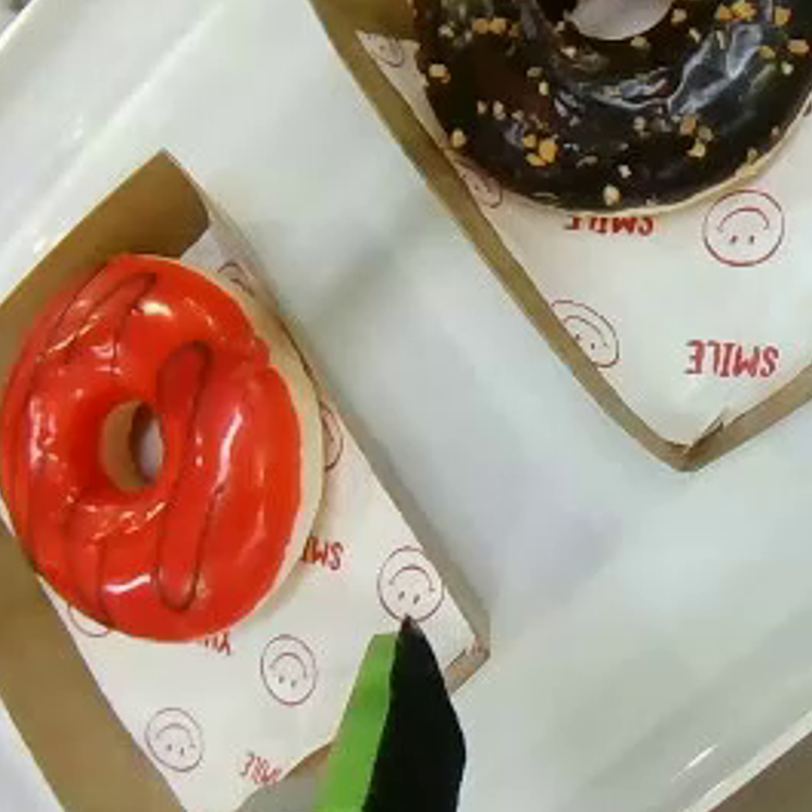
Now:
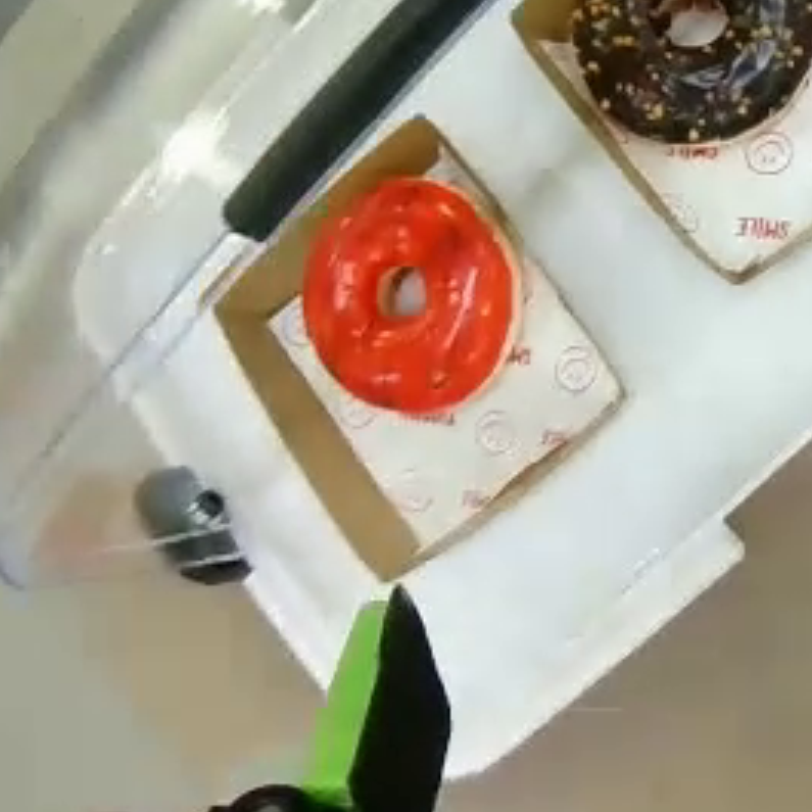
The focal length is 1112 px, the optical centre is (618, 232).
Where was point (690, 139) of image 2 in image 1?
[606, 202]
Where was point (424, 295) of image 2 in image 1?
[161, 451]
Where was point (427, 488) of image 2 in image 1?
[193, 739]
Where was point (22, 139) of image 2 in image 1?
out of view
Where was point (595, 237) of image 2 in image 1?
[444, 367]
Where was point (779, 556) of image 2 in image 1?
out of view
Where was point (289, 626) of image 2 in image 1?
out of view
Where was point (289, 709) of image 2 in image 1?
out of view
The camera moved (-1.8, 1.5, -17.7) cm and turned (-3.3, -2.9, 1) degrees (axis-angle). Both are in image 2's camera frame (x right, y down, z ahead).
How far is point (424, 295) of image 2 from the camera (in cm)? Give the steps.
In image 1: (161, 451)
Lens distortion: too large to triangulate
Depth ≈ 42.8 cm
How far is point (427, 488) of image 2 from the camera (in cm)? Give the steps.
In image 1: (193, 739)
Lens distortion: too large to triangulate
Depth ≈ 44.0 cm
